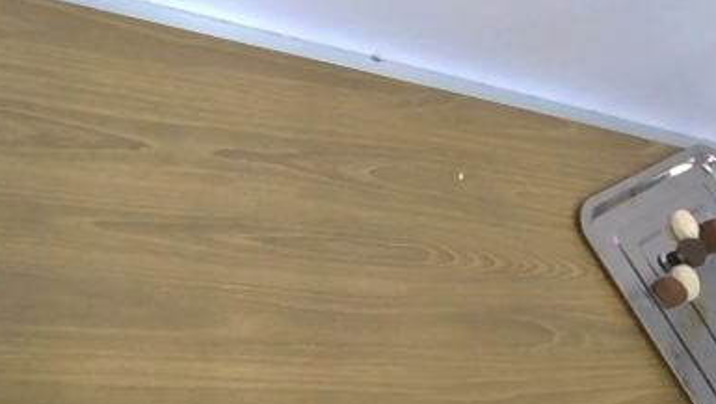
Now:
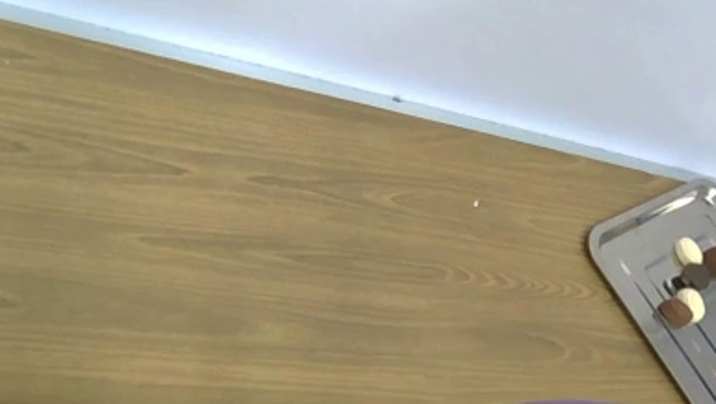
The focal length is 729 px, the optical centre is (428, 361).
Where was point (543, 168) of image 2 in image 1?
[533, 135]
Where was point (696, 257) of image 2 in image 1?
[692, 231]
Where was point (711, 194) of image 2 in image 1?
[709, 161]
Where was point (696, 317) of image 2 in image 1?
[691, 295]
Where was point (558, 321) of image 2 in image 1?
[547, 303]
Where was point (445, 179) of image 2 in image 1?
[428, 149]
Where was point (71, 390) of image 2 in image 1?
[21, 395]
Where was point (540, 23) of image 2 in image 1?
out of view
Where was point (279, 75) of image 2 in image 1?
[246, 33]
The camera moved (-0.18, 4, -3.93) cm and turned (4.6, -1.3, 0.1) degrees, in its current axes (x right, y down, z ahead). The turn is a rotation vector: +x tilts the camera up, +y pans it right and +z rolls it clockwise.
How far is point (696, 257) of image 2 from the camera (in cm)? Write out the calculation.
In image 1: (692, 231)
Lens distortion: small
With the camera's turn undone = (692, 231) rotated by (-4.6, 1.3, -0.1) degrees = (708, 289)
Parallax in y = 289 − 257 = 32 px
Pixels from centre = 289 − 361 = -72 px
Depth = (focal length × move down − pixels from centre × move ahead) / parallax = (729 × 4 − (-72) × (-3.93)) / 32 = (2916 − 282.96) / 32 = 2633.04 / 32 = 82.3 cm
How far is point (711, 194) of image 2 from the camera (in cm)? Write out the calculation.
In image 1: (709, 161)
Lens distortion: small
With the camera's turn undone = (709, 161) rotated by (-4.6, 1.3, -0.1) degrees = (722, 221)
Parallax in y = 221 − 194 = 27 px
Pixels from centre = 221 − 361 = -140 px
Depth = (focal length × move down − pixels from centre × move ahead) / parallax = (729 × 4 − (-140) × (-3.93)) / 27 = (2916 − 550.2) / 27 = 2365.8 / 27 = 87.6 cm
